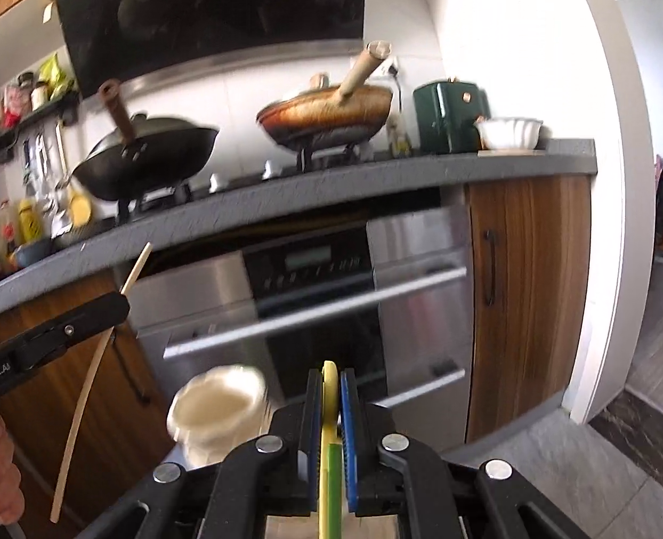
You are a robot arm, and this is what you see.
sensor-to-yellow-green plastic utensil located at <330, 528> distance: 9.0 cm
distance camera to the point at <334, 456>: 10.4 cm
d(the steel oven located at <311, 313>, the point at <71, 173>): 92.7 cm
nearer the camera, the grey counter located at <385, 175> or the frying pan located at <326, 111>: the grey counter
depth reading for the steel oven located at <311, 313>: 45.9 cm
